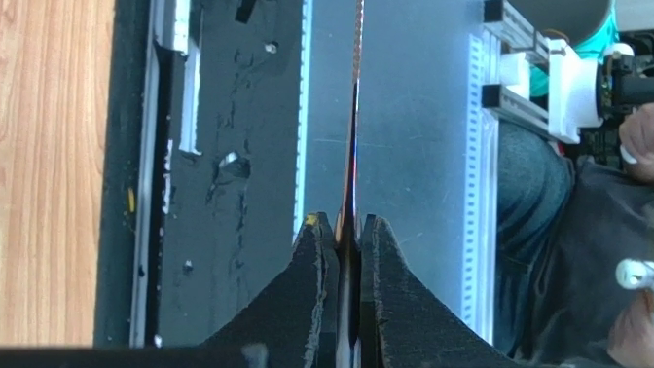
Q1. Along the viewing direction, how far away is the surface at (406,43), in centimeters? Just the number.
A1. 59.4

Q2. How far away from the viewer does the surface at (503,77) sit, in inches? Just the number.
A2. 34.2

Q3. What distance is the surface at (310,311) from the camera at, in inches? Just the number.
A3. 3.6

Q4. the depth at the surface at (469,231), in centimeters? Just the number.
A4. 75.5

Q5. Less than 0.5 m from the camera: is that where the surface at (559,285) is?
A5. Nope

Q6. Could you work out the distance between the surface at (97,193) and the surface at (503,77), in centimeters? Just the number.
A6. 68.0

